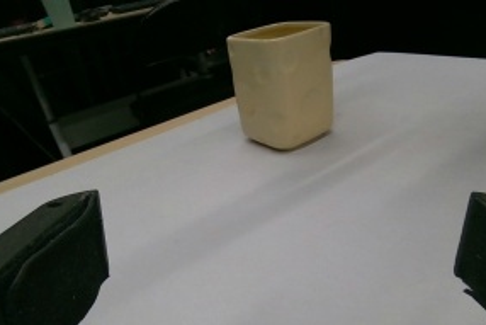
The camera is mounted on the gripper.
Looking at the picture, what's the actual width of the cup at (x=281, y=63), in inches? No need to be exact.
Answer:
Side to side, the width of the cup at (x=281, y=63) is about 4 in.
